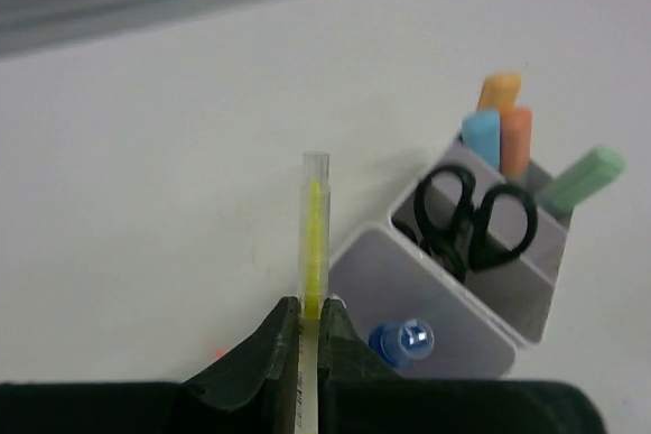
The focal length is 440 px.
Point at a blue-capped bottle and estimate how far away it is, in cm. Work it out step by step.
Position in the image: (402, 343)
Edges: (394, 322), (410, 363)
Span in pixels = √((410 − 394)² + (363 − 322)²) = 44 px
Actual span ≈ 2.0 cm
Depth = focal length × actual span ÷ span in pixels = 440 × 2.0 ÷ 44 = 20.0 cm
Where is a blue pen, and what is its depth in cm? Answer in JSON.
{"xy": [482, 126], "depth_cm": 26.2}
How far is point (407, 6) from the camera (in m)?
0.414
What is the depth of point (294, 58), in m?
0.378
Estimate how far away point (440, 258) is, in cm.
24.7
